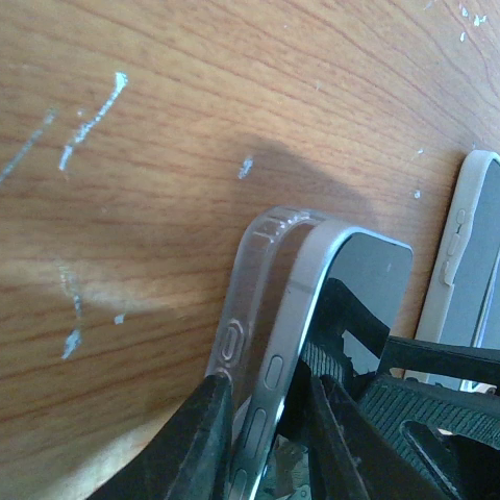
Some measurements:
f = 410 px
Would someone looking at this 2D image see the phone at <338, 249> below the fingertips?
no
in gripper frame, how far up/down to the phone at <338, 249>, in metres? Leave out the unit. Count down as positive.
-0.035
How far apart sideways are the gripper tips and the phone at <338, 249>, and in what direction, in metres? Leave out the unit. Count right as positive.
0.014
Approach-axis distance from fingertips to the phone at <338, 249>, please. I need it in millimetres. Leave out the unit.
8
